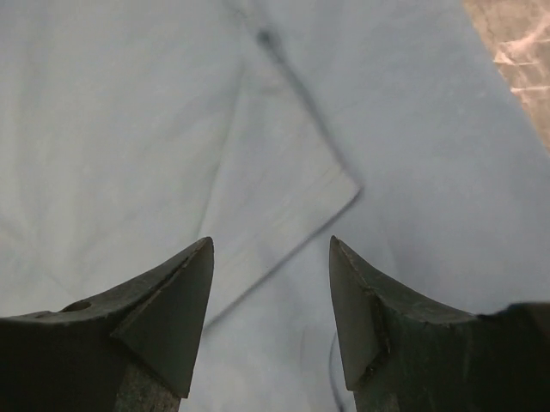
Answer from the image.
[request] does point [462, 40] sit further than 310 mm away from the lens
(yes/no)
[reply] No.
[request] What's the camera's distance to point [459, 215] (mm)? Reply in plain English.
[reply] The camera is separated from point [459, 215] by 213 mm.
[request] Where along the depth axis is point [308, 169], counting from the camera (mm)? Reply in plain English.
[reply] The distance between the lens and point [308, 169] is 227 mm.
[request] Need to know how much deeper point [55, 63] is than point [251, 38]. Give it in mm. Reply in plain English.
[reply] Seen from the camera, point [55, 63] lies further off than point [251, 38] by about 34 mm.
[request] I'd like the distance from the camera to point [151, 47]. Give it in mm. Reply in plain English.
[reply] The distance between the camera and point [151, 47] comes out to 231 mm.
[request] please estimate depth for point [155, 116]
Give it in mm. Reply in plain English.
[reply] The range from the camera to point [155, 116] is 242 mm.
